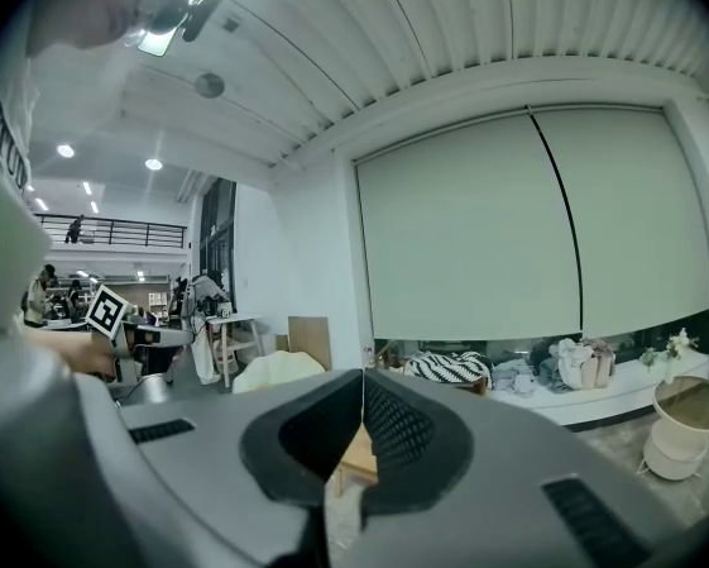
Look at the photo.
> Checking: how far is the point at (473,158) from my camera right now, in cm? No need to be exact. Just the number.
124
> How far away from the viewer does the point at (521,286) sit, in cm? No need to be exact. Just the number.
112
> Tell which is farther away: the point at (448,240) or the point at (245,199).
point at (245,199)
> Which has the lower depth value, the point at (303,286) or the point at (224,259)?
point at (303,286)
